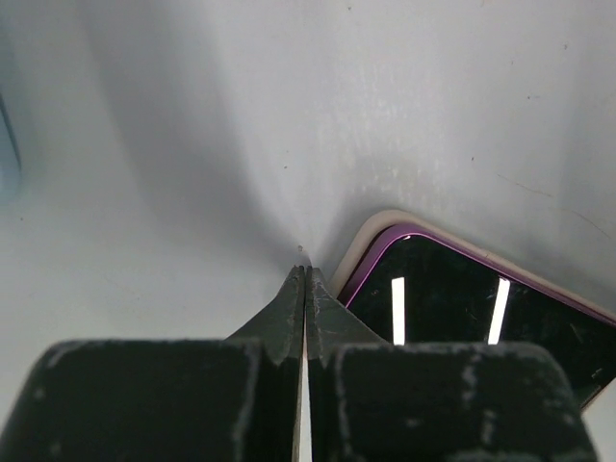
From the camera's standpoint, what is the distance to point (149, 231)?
0.138 metres

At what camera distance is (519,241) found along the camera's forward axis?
16.0cm

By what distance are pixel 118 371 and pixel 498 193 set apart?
0.154 m

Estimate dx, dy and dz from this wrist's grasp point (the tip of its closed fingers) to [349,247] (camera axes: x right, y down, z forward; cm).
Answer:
(1.8, -1.0, 0.1)

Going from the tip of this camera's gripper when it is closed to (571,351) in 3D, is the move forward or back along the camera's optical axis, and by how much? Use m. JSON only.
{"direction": "forward", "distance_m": 0.031}

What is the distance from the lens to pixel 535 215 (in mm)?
157

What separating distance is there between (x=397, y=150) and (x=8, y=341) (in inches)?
6.62

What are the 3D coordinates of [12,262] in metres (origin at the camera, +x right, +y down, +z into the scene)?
(-0.109, 0.012, 0.135)

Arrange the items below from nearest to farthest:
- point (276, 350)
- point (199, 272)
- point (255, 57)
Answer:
point (276, 350) < point (255, 57) < point (199, 272)

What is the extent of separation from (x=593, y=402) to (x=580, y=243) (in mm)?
99

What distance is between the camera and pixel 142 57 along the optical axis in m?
0.120

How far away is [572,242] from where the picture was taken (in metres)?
0.164

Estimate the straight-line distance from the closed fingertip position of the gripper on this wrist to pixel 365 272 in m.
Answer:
0.024

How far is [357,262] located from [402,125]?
0.056 metres

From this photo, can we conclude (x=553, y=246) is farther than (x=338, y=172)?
Yes

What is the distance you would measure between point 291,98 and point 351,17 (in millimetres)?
33

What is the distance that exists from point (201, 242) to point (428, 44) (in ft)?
0.356

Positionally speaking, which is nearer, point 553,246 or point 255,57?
point 255,57

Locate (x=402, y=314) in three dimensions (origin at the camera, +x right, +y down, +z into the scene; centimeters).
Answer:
(4.0, 3.7, 16.0)

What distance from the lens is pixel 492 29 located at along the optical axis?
13.1cm

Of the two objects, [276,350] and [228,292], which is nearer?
[276,350]

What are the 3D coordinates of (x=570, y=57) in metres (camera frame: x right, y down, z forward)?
(0.097, -0.064, 0.138)

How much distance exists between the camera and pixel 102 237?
0.137 meters

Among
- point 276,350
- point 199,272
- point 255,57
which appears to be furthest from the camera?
point 199,272

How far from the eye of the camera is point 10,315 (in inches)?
5.57

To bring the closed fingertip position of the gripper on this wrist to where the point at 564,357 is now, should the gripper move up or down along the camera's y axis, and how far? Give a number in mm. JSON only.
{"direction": "down", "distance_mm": 46}

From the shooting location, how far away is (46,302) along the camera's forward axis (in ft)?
0.465
